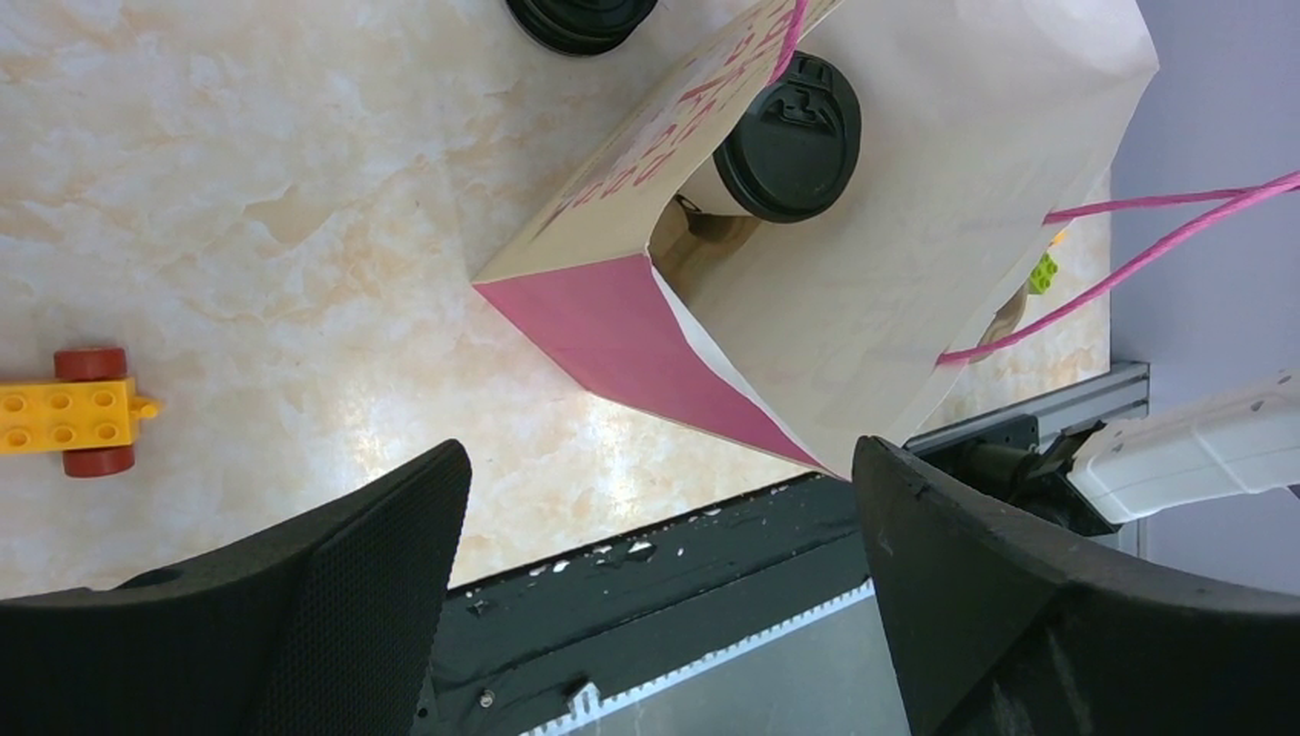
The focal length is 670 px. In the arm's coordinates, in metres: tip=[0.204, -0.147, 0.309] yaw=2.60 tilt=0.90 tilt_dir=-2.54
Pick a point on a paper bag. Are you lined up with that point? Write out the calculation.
Paper bag: at (773, 351)
Spot straight below the gripper: (441, 367)
Offset right in the picture ≈ 0.129 m
Offset up in the picture ≈ 0.015 m
Picture right, in the arm's axes = (cos(yaw), sin(yaw)) = (cos(2.60), sin(2.60)) = (-0.857, 0.516)
Picture up, in the arm's axes = (-sin(yaw), cos(yaw)) = (-0.516, -0.857)
Move = offset right × picture right + offset up × picture up = 0.129 × (-0.857, 0.516) + 0.015 × (-0.516, -0.857) = (-0.118, 0.054) m
New position = tip + move = (0.204, -0.147) + (-0.118, 0.054) = (0.086, -0.093) m
Distance to move = √((-0.118)² + 0.054²) = 0.130 m
Lined up (within 0.02 m)? 0.130 ≥ 0.02, so no
